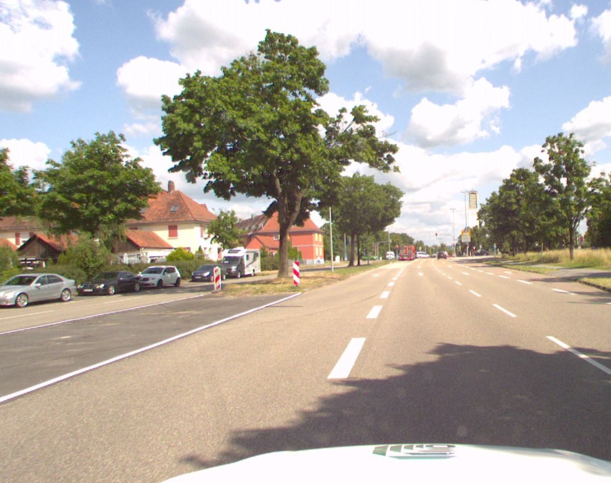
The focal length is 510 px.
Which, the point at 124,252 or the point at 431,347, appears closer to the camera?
the point at 431,347

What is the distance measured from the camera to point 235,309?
50.7 ft

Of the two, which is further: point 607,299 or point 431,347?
point 607,299

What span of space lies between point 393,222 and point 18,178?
47.8 metres

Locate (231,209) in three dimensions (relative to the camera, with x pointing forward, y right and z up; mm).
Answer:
(57658, -7293, 3369)

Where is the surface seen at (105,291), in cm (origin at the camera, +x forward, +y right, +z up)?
(3132, -1072, -285)

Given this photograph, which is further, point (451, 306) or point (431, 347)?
point (451, 306)

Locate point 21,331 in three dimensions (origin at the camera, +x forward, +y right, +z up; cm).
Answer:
(1380, -657, -217)

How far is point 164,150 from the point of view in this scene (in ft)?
91.9

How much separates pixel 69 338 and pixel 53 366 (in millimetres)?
3519

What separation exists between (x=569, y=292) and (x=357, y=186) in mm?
42505

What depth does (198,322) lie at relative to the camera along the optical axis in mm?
12684

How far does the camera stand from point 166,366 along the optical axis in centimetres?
766

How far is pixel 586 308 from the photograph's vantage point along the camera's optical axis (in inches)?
478

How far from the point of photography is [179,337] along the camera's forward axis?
34.2 ft

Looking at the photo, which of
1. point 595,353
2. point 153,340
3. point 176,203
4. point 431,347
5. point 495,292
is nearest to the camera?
point 595,353

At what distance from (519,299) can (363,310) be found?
5.56 metres

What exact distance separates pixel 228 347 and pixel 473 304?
815 cm

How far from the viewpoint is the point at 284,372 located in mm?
6793

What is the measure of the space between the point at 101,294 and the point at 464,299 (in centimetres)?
2253

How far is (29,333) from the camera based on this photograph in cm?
1329

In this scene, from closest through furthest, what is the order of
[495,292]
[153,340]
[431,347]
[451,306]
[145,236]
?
[431,347] < [153,340] < [451,306] < [495,292] < [145,236]

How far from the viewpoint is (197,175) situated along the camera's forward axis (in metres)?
30.8
